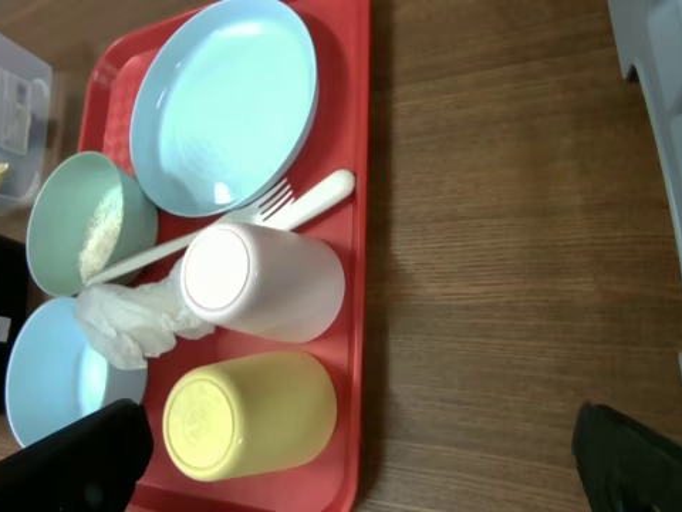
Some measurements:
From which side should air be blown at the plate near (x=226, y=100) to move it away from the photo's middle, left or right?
Right
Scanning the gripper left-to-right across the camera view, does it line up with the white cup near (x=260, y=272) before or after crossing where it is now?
Before
